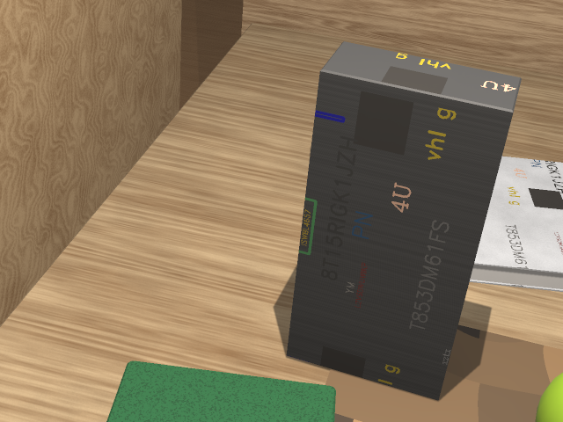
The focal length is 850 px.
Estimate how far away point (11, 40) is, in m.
0.594
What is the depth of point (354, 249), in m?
0.421
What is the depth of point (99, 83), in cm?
75.9
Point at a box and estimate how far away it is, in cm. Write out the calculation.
Pixel: (395, 212)
Edges: (305, 195), (479, 239)
Span in the image = sqrt((479 - 305)^2 + (239 - 195)^2) = 179 px
True span: about 8.5 cm
Distance = focal length * true span / span in the image = 850 * 8.5 / 179 = 40.4 cm
